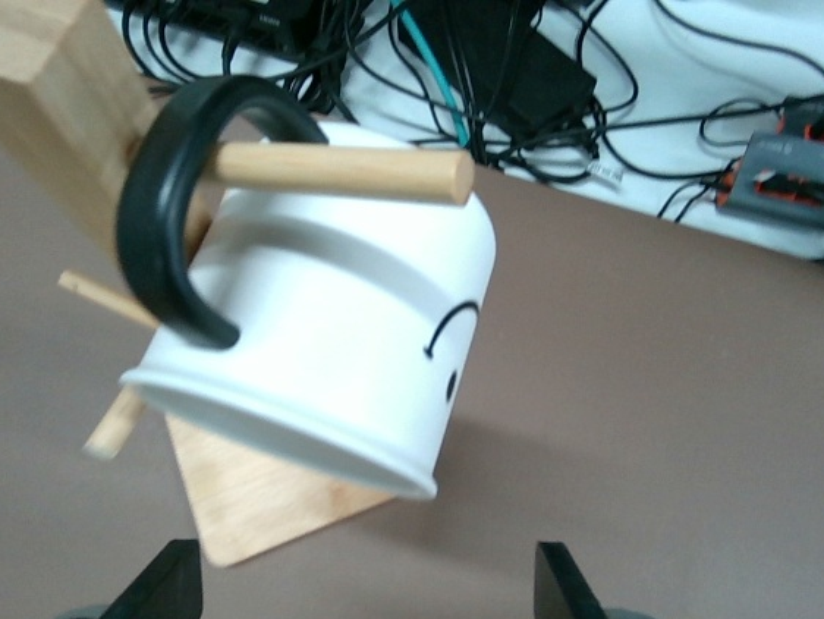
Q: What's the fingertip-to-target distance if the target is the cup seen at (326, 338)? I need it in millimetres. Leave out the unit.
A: 73
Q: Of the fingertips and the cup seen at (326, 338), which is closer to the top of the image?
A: the cup seen at (326, 338)
